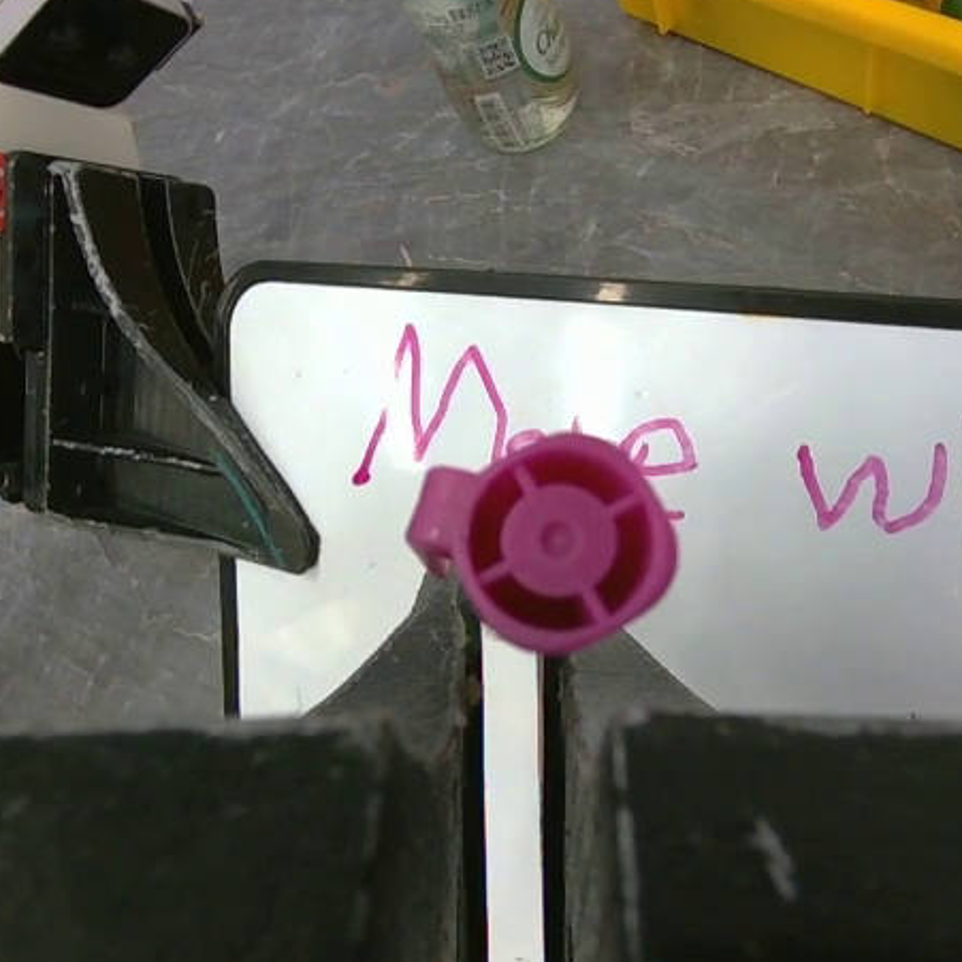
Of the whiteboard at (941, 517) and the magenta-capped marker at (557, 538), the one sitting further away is the whiteboard.
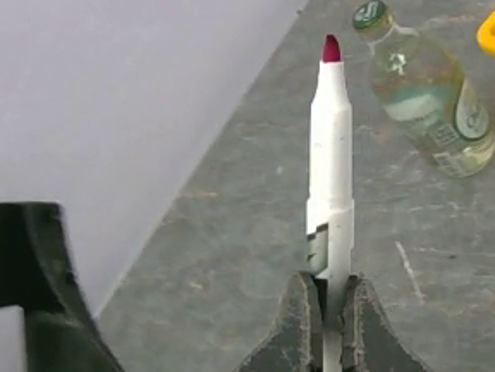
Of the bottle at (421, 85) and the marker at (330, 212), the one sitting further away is the bottle.
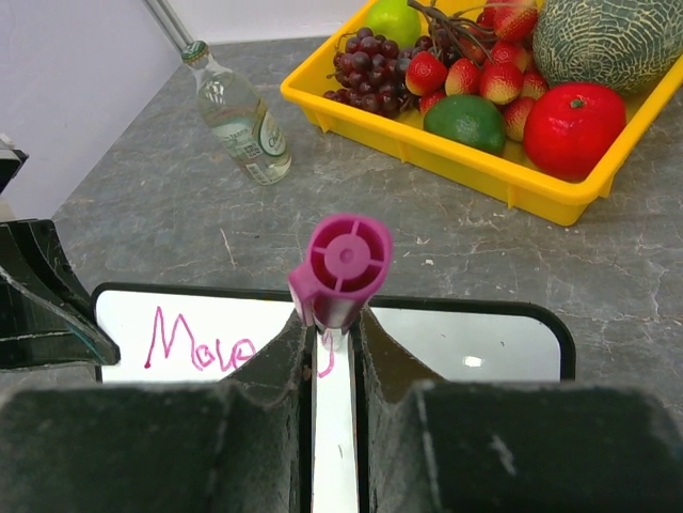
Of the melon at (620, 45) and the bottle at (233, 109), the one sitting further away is the bottle.
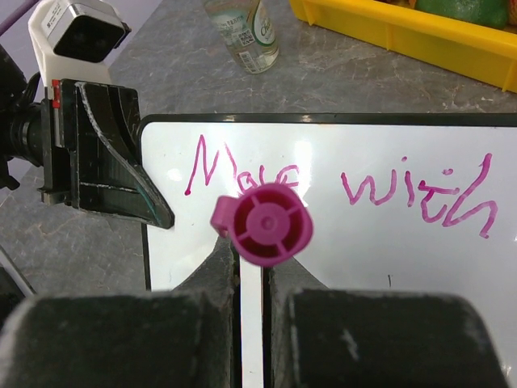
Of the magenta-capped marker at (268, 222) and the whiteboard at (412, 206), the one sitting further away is the whiteboard.
